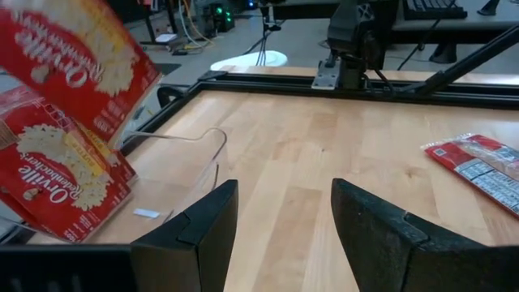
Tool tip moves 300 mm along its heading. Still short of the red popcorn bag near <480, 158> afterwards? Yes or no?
No.
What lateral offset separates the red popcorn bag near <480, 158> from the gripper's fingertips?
Right: 294 mm.
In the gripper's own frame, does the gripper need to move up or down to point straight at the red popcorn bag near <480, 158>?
Down.
